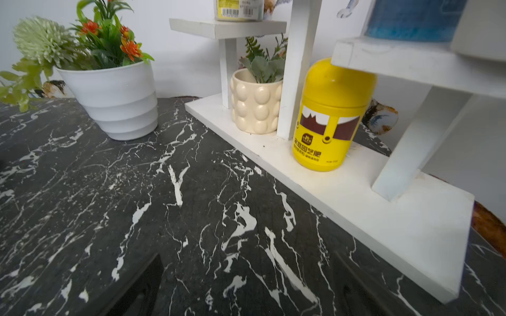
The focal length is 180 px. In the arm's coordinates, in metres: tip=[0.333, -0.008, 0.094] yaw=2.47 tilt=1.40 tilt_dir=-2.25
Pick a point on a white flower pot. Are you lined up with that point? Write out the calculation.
White flower pot: pixel (120, 104)
Going straight down, the gripper lands at: (245, 314)
Offset right in the image ≈ -0.198 m
Offset up in the image ≈ 0.223 m
Image right, in the arm's axes = (cos(yaw), sin(yaw)) = (cos(2.47), sin(2.47)) = (-0.783, 0.622)
Image up, in the arm's axes = (-sin(yaw), cos(yaw)) = (-0.622, -0.783)
Move = offset right × image right + offset up × image up = -0.198 × (-0.783, 0.622) + 0.223 × (-0.622, -0.783) = (0.016, -0.298) m
New position = tip + move = (0.333, -0.008) + (0.016, -0.298) = (0.349, -0.306) m
Distance to move = √(0.016² + (-0.298)²) = 0.298 m
Lined up (within 0.02 m)? 0.298 ≥ 0.02, so no
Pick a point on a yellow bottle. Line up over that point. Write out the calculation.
Yellow bottle: pixel (328, 115)
Going straight down, the gripper lands at: (245, 314)
Offset right in the image ≈ 0.088 m
Offset up in the image ≈ 0.134 m
Image right, in the arm's axes = (cos(yaw), sin(yaw)) = (cos(2.47), sin(2.47)) = (-0.783, 0.622)
Image up, in the arm's axes = (-sin(yaw), cos(yaw)) = (-0.622, -0.783)
Move = offset right × image right + offset up × image up = 0.088 × (-0.783, 0.622) + 0.134 × (-0.622, -0.783) = (-0.152, -0.050) m
New position = tip + move = (0.333, -0.008) + (-0.152, -0.050) = (0.181, -0.058) m
Distance to move = √((-0.152)² + (-0.050)²) = 0.160 m
Lined up to begin with (within 0.02 m)? 0.160 ≥ 0.02, so no
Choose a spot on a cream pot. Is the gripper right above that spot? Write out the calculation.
Cream pot: pixel (254, 107)
Going straight down, the gripper lands at: (245, 314)
Offset right in the image ≈ 0.012 m
Offset up in the image ≈ 0.229 m
Image right, in the arm's axes = (cos(yaw), sin(yaw)) = (cos(2.47), sin(2.47)) = (-0.783, 0.622)
Image up, in the arm's axes = (-sin(yaw), cos(yaw)) = (-0.622, -0.783)
Move = offset right × image right + offset up × image up = 0.012 × (-0.783, 0.622) + 0.229 × (-0.622, -0.783) = (-0.152, -0.172) m
New position = tip + move = (0.333, -0.008) + (-0.152, -0.172) = (0.181, -0.180) m
Distance to move = √((-0.152)² + (-0.172)²) = 0.230 m
Lined up (within 0.02 m)? 0.230 ≥ 0.02, so no
